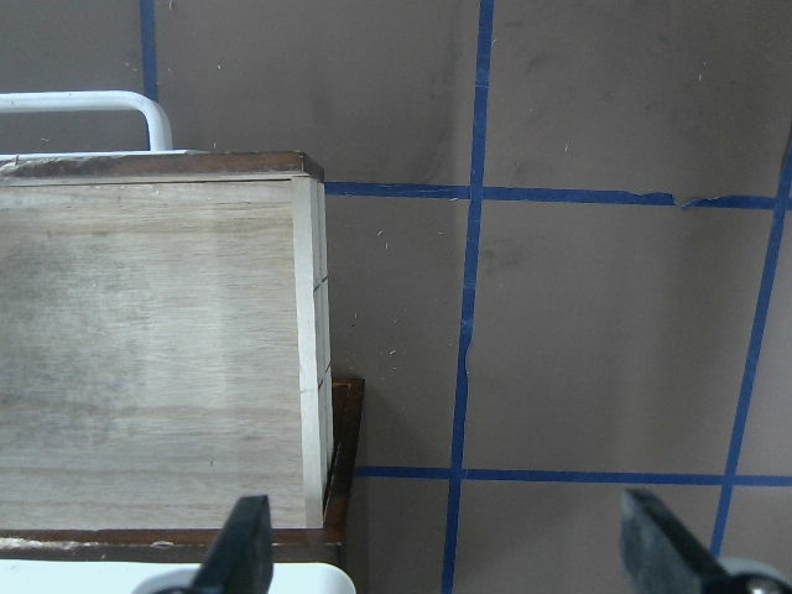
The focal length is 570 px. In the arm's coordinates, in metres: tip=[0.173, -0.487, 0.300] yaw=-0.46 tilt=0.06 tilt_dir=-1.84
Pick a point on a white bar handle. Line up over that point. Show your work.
White bar handle: at (69, 99)
Spot straight below the gripper: (411, 307)
Gap right in the picture ≈ -0.175 m
Gap up in the picture ≈ 0.139 m
Picture right, in the arm's axes = (cos(yaw), sin(yaw)) = (cos(-0.46), sin(-0.46)) = (0.896, -0.444)
Picture up, in the arm's axes = (-sin(yaw), cos(yaw)) = (0.444, 0.896)
Move = gap right × picture right + gap up × picture up = -0.175 × (0.896, -0.444) + 0.139 × (0.444, 0.896) = (-0.095, 0.202) m
Goal = tip + move = (0.173, -0.487) + (-0.095, 0.202) = (0.078, -0.285) m
Length of the move = √((-0.095)² + 0.202²) = 0.223 m
Lined up before moving (within 0.02 m)? 0.223 ≥ 0.02, so no
